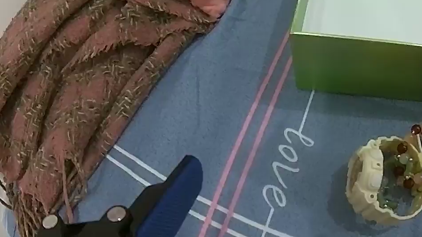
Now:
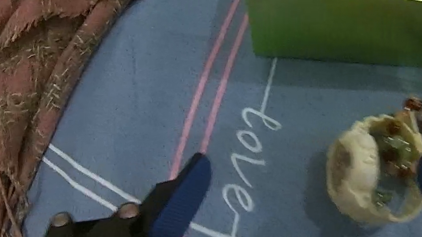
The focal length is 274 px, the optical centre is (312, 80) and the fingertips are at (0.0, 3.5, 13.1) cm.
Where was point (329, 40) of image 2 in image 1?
[356, 79]
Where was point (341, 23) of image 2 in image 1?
[366, 67]
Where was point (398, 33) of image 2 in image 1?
[416, 74]
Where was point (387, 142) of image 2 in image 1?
[397, 159]
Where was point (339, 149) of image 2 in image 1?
[357, 161]
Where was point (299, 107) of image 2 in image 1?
[331, 130]
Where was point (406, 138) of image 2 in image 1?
[411, 156]
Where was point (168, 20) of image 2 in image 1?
[227, 57]
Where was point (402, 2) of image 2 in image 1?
[420, 50]
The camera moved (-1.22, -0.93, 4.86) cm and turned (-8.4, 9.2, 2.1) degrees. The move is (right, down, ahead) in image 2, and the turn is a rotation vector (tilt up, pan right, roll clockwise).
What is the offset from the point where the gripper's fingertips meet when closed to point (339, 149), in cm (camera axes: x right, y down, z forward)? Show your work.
In image 1: (357, 161)
Lens distortion: too large to triangulate
Depth by eye ~ 14.5 cm
Right of the camera = (x - centre x) * depth / focal length = (339 - 312) * 14.5 / 274 = 1.4 cm
Down from the camera = (y - centre y) * depth / focal length = (149 - 80) * 14.5 / 274 = 3.7 cm
From the fingertips = (right, down, depth) - fingertips = (1.4, 3.7, 14.5) - (0.0, 3.5, 13.1) = (1.4, 0.2, 1.4) cm
Between the fingers? maybe
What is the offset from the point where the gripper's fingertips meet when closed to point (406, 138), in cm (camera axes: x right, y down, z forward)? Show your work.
In image 1: (411, 156)
Lens distortion: too large to triangulate
Depth by eye ~ 15.7 cm
Right of the camera ~ 5.7 cm
Down from the camera ~ 3.6 cm
From the fingertips = (right, down, depth) - fingertips = (5.7, 3.6, 15.7) - (0.0, 3.5, 13.1) = (5.7, 0.1, 2.6) cm
Between the fingers? no
